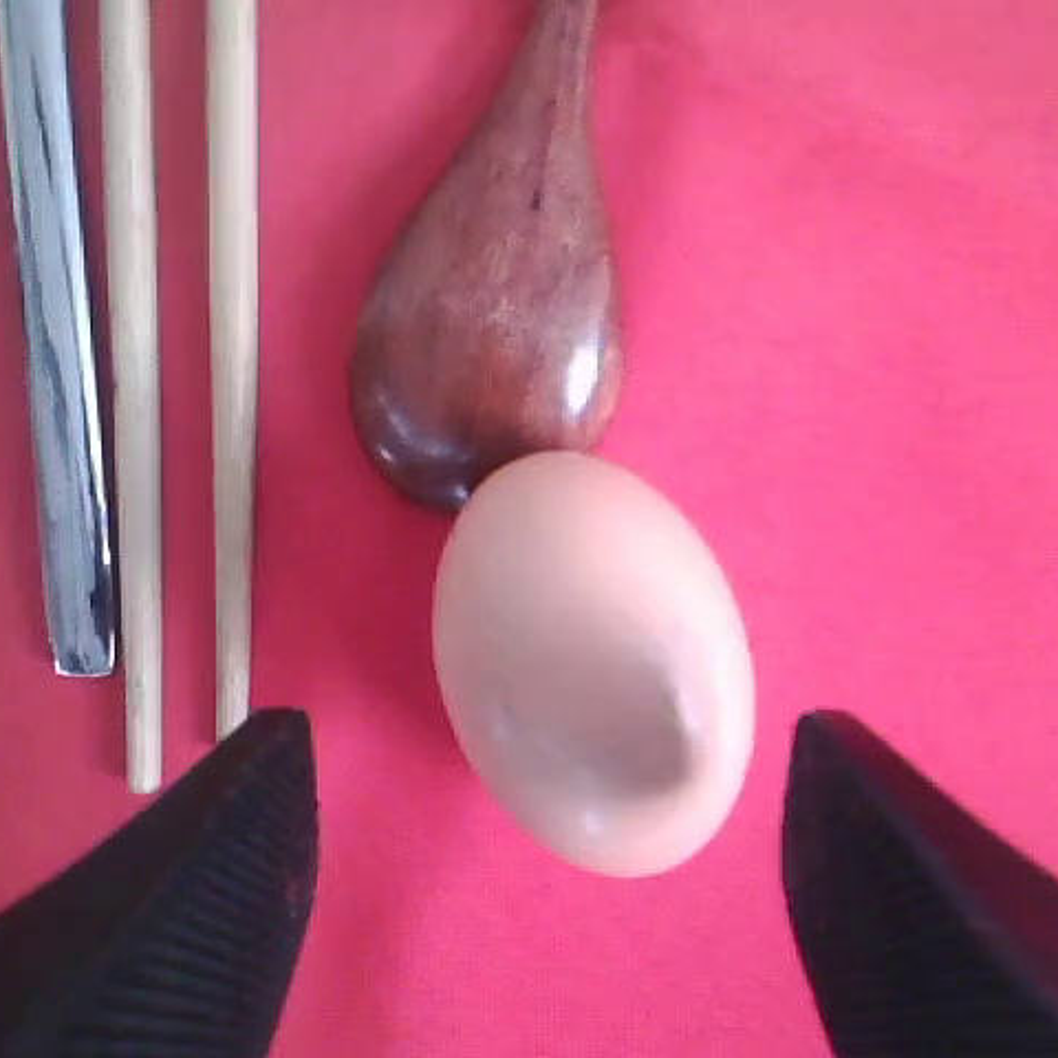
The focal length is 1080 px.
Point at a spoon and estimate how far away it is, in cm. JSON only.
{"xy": [490, 331], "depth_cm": 15.5}
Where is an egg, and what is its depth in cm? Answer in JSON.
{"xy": [594, 657], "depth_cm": 13.3}
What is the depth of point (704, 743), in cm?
13.7
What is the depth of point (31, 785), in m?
0.174
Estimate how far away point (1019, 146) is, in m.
0.166
